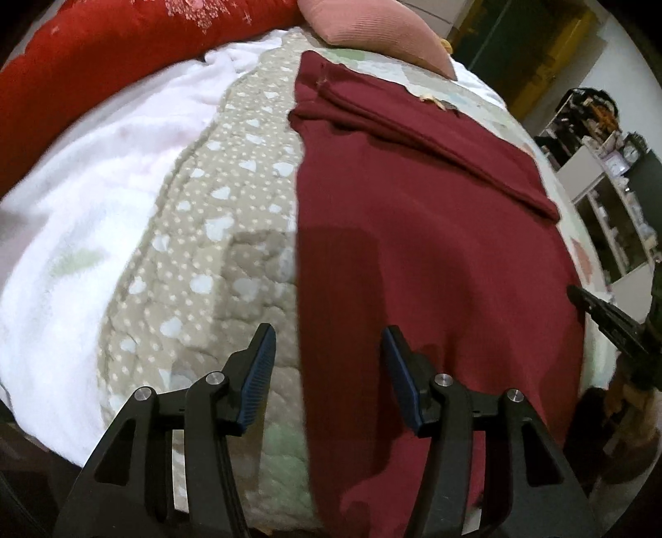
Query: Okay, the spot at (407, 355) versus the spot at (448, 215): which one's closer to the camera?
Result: The spot at (407, 355) is in front.
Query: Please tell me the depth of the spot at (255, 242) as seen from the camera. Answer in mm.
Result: Close to 146 mm.
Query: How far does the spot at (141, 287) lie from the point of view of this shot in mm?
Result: It's roughly 109 mm from the lens.
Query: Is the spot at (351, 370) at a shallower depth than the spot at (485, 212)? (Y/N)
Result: Y
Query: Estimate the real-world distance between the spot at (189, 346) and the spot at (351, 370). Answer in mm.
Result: They're about 81 mm apart.
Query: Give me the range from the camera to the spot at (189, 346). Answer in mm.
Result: Close to 107 mm.
